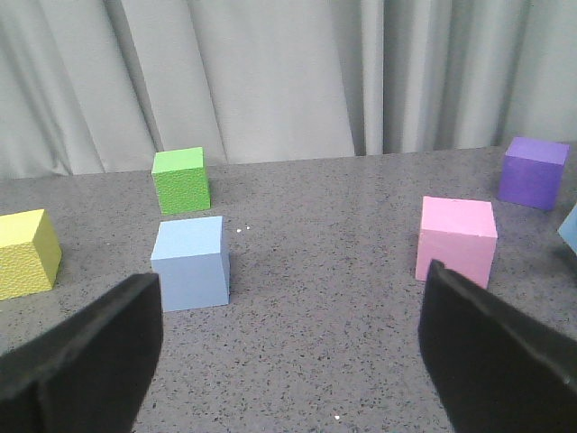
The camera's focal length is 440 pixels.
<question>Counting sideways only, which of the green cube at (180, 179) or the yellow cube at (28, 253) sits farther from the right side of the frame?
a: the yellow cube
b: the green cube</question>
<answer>a</answer>
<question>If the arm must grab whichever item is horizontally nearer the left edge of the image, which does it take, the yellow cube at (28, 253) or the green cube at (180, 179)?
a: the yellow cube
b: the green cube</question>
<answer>a</answer>
